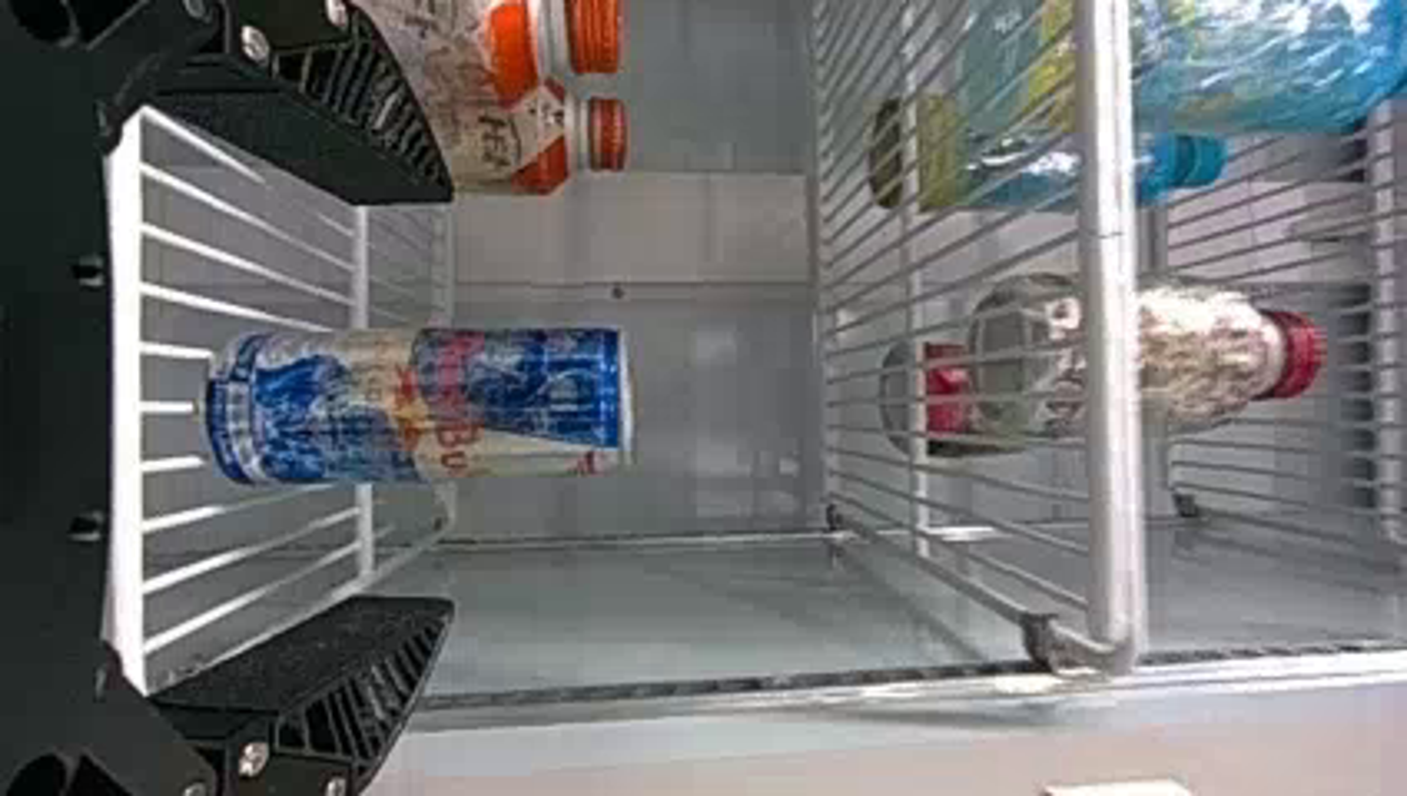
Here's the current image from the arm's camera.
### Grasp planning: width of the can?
Around 1.9 inches, I'd say.

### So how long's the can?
Estimated 5.2 inches.

